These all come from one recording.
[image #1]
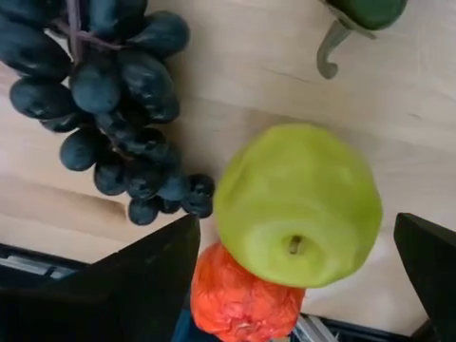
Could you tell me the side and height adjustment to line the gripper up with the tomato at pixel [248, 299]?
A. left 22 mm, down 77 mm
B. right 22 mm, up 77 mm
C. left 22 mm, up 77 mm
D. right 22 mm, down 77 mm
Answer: A
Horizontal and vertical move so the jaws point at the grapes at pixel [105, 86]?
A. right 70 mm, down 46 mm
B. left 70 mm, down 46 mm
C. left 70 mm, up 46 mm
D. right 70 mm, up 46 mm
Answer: C
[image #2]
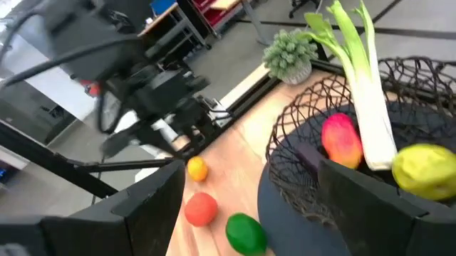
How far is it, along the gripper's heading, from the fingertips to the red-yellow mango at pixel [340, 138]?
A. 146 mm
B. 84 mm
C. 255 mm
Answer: C
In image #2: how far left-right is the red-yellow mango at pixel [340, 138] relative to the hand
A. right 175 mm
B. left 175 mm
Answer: A
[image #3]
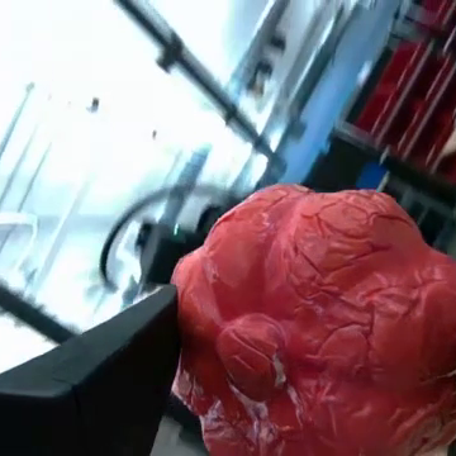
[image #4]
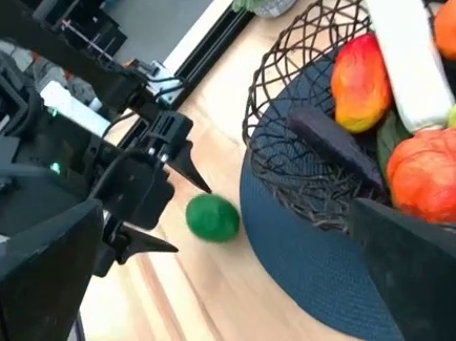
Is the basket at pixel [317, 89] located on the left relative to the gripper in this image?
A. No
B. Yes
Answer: A
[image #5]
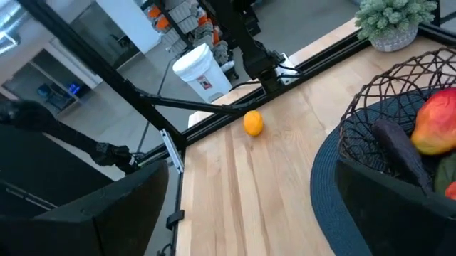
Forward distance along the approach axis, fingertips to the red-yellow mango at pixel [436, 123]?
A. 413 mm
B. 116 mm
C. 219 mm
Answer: C
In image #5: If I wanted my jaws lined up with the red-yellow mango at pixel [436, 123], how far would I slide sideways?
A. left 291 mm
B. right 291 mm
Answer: B
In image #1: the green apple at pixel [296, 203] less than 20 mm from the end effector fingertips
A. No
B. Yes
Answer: B
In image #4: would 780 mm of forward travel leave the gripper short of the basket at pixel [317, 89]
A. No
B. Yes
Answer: A
